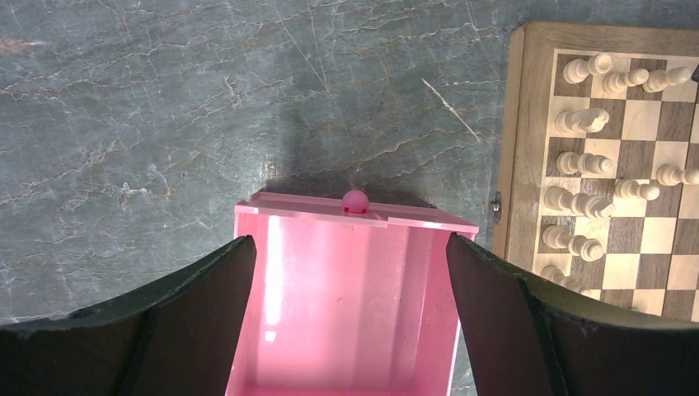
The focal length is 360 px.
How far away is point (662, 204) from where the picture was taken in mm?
286

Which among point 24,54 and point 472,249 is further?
point 24,54

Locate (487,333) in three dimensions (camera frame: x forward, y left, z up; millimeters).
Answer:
(104, -39, -40)

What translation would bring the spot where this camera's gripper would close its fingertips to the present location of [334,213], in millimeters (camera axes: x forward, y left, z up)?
(71, 11, 10)

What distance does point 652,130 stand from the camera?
0.910 ft

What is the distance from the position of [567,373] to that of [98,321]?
0.285 ft

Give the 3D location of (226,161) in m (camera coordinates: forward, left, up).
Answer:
(0.274, 0.099, 0.029)

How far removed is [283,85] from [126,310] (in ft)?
0.74

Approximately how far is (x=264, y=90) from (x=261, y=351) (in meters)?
0.21

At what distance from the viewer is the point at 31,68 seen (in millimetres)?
252

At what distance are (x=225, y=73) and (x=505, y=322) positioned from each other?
25.4 cm

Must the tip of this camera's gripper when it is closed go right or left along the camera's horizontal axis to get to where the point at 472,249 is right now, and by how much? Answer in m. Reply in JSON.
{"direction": "right", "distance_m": 0.042}

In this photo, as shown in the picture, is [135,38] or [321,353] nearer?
[135,38]

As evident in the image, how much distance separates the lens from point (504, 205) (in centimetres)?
28.6

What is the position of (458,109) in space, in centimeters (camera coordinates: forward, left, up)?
(28.6, -8.3, 7.2)

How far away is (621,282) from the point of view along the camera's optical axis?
0.29 metres

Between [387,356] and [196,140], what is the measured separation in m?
0.24

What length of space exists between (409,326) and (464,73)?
0.21m

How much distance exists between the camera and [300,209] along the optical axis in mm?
218

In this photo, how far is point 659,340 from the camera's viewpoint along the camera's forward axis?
1.83 inches

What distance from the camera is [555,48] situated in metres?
0.26

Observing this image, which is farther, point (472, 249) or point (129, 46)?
point (129, 46)

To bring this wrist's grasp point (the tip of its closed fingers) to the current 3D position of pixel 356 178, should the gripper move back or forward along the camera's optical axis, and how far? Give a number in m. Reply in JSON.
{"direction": "forward", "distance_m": 0.136}

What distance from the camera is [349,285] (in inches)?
11.49

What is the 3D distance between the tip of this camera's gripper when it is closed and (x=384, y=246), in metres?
0.14
